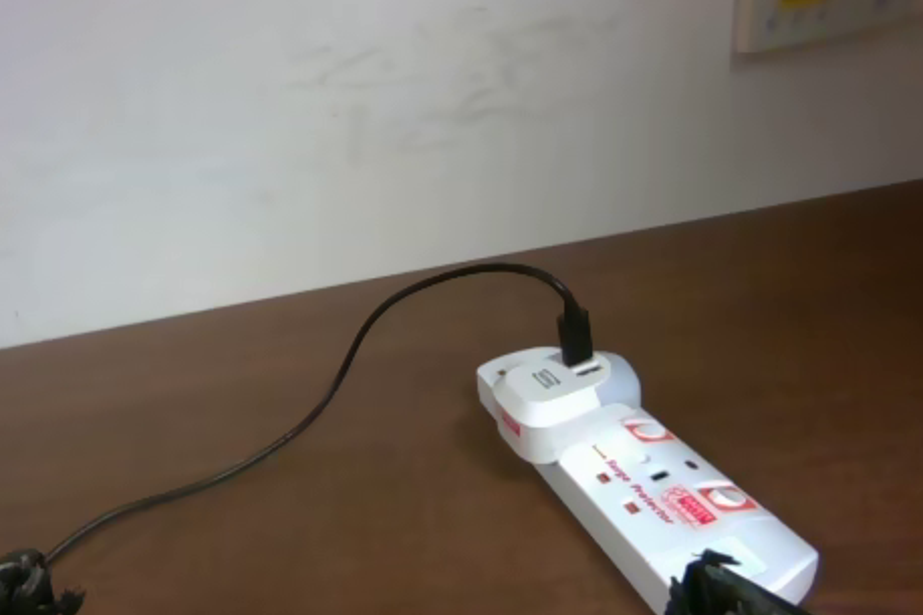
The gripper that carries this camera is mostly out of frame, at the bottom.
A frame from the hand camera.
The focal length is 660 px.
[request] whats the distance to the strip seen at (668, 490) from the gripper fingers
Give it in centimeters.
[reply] My estimate: 24.3 cm.
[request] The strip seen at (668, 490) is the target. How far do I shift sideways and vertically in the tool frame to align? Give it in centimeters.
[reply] Go 13.4 cm to the right and 11.0 cm down.
